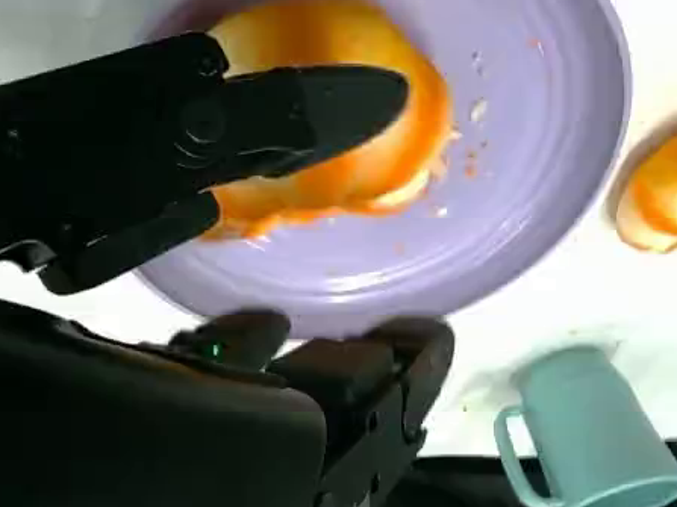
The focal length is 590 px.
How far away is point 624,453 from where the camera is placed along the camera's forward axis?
357 mm

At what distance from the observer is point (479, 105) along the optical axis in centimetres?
23.0

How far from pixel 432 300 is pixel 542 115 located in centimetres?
10.6

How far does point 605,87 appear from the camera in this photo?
22.6 centimetres

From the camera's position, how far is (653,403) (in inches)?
18.26

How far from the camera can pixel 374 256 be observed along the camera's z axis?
282mm

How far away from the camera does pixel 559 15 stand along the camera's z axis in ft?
0.68

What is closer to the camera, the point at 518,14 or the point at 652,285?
the point at 518,14

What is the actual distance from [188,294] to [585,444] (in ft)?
0.86

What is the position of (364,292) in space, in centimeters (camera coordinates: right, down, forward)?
(1.3, 1.9, 29.1)

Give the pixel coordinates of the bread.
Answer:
[406,153]

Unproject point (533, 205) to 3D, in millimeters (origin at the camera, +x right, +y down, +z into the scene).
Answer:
(88, -22, 267)

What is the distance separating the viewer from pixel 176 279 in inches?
10.19

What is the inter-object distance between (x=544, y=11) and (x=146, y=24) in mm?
132

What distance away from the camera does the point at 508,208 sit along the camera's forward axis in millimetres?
266

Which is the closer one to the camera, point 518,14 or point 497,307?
point 518,14

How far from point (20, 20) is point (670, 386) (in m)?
0.47

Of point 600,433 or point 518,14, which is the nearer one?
point 518,14
